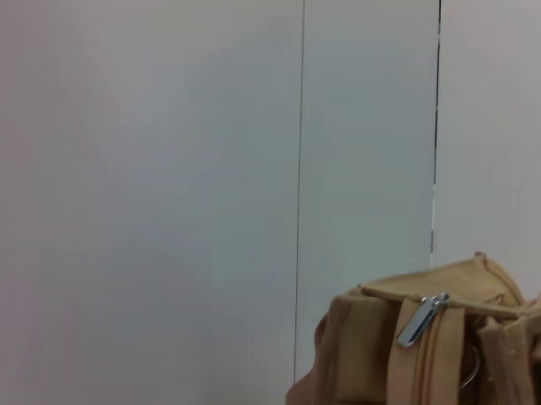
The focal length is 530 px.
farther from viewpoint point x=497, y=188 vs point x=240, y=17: point x=497, y=188
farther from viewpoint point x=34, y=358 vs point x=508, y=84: point x=508, y=84
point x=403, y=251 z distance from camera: 90.5 centimetres
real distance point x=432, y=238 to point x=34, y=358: 73.2 centimetres
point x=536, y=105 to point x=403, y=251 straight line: 31.3 centimetres
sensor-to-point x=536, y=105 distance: 87.2 centimetres
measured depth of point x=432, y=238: 98.4 centimetres
